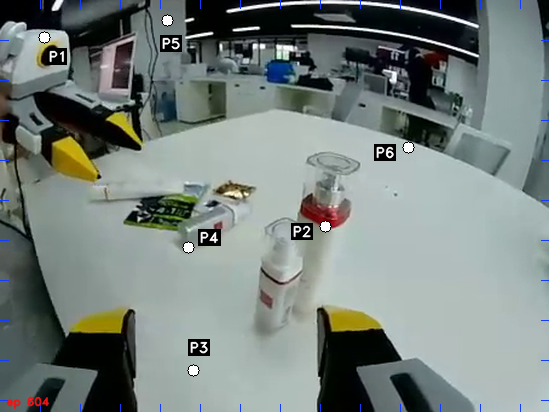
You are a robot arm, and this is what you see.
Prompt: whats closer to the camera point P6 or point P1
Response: point P1

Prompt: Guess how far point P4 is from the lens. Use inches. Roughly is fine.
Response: roughly 13 in

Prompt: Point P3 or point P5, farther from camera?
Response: point P5

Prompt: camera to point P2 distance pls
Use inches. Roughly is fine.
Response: roughly 8 in

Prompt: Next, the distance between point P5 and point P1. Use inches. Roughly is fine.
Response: roughly 193 in

